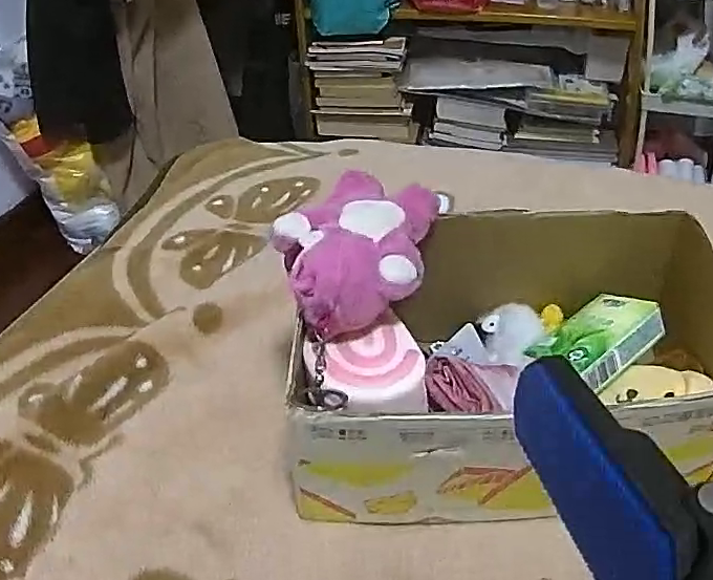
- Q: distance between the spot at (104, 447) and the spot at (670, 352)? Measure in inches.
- Around 14.7in.
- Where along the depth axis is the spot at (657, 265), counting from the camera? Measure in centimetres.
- It's roughly 39.9cm from the lens.
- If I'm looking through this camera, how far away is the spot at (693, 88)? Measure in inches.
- It's 42.2in away.
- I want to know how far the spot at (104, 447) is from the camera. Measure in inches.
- 15.2in, roughly.
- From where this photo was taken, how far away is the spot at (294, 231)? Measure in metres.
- 0.316m or so.
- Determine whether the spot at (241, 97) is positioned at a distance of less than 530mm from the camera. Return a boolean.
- False
